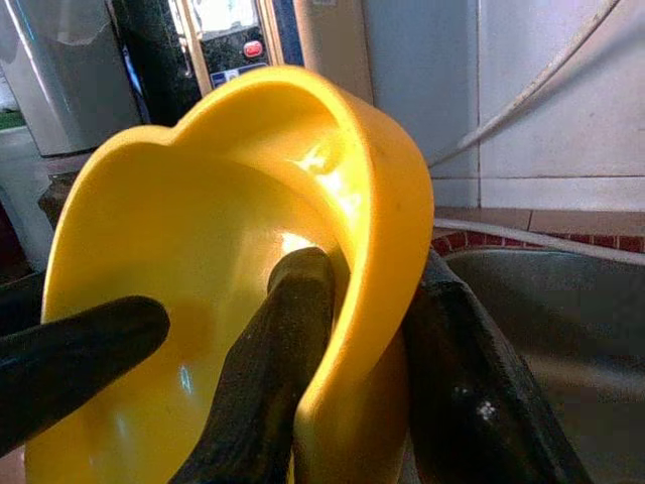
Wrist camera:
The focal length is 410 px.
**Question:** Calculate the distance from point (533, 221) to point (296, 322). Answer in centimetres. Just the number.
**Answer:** 43.3

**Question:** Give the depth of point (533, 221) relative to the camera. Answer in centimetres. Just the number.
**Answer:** 43.0

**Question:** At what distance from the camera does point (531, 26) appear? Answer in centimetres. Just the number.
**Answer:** 39.6

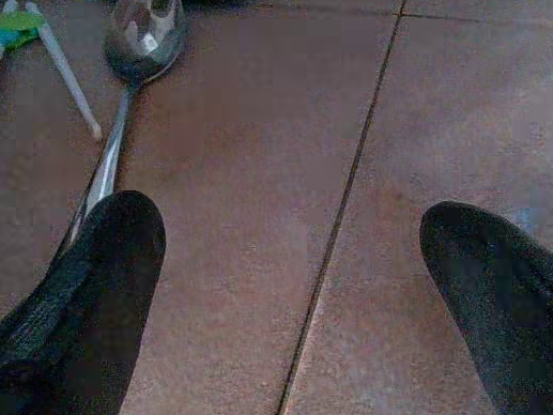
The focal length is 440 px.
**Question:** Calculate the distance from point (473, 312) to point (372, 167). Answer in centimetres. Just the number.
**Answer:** 8.5

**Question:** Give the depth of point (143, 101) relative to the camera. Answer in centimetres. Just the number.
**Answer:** 19.8

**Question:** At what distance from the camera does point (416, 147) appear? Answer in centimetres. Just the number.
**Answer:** 16.6

